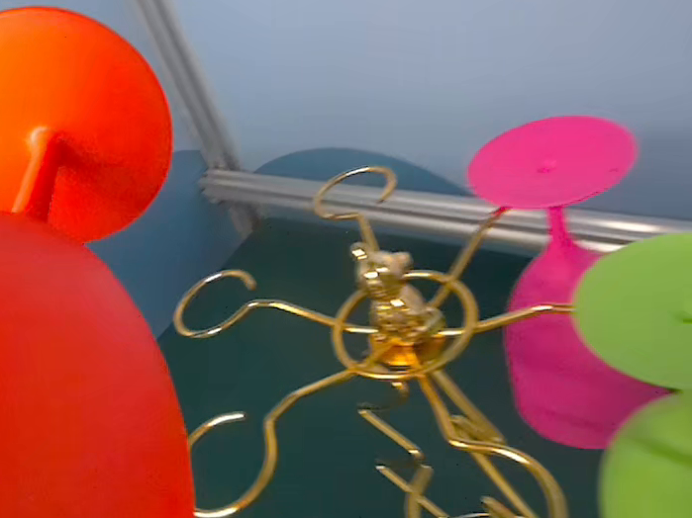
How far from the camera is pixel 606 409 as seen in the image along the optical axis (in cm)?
42.5

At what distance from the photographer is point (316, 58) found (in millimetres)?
770

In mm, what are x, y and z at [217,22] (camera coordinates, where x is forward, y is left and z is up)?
(818, 165, 279)

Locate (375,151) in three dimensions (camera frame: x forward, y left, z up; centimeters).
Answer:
(81.6, -2.6, 12.0)

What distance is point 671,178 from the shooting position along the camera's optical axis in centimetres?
65.5

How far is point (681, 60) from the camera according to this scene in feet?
1.92

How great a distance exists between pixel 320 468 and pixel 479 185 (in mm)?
368

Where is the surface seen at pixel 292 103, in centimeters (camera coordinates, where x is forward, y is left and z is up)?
(83.8, 7.3, 18.3)

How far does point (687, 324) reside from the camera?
0.28m

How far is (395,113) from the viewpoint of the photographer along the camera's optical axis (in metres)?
0.76

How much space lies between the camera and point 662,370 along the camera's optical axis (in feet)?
0.89

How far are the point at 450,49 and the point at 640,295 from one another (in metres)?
0.43

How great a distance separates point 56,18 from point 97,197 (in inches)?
1.85

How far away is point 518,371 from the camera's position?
44.4 centimetres

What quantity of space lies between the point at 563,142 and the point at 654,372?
0.15 meters

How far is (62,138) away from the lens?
17.1 cm
